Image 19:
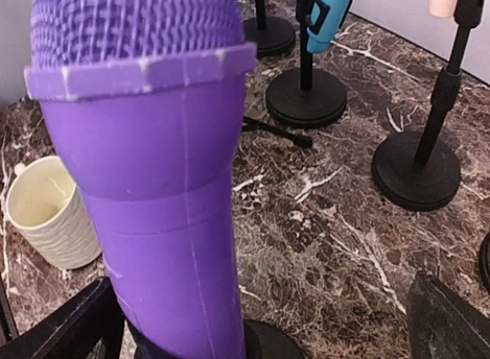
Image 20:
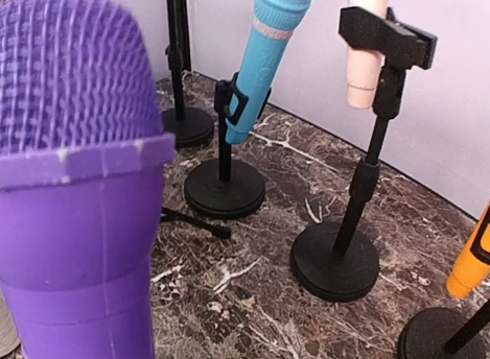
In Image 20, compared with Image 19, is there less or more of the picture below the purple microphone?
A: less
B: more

A

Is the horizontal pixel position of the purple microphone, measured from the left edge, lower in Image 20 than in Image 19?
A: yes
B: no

A

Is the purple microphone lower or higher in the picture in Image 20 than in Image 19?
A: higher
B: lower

B

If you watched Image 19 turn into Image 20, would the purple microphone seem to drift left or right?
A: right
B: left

B

